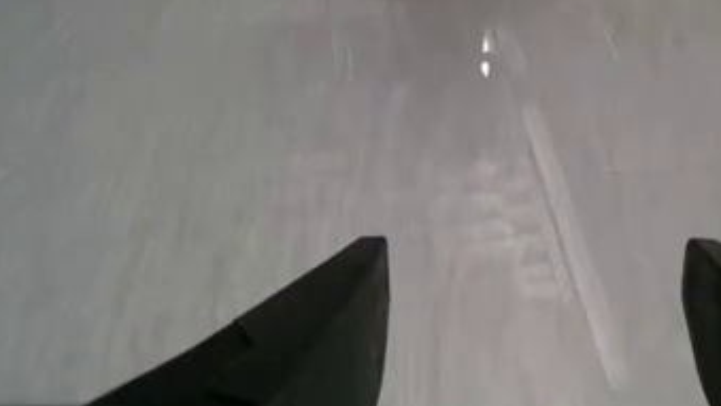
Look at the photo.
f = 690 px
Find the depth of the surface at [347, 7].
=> That's 0.322 m.
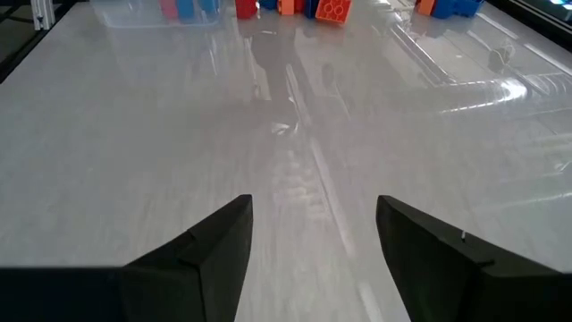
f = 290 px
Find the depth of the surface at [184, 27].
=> That's 0.446 m.
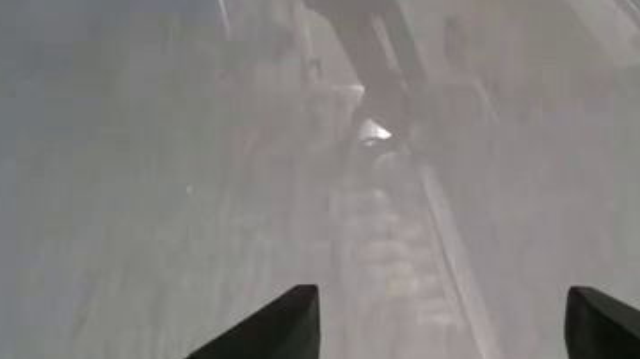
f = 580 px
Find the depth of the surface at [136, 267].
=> That's 0.241 m.
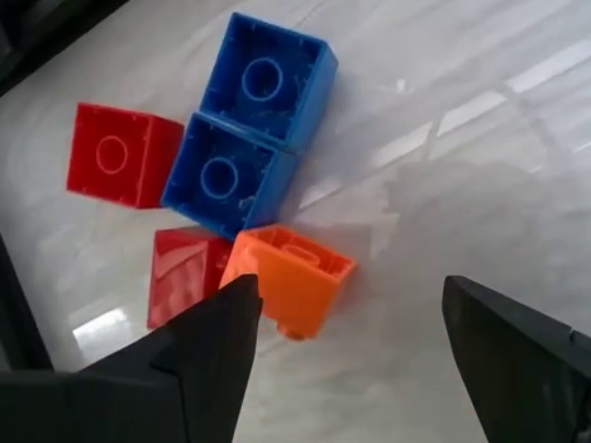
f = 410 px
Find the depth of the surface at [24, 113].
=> That's 0.181 m.
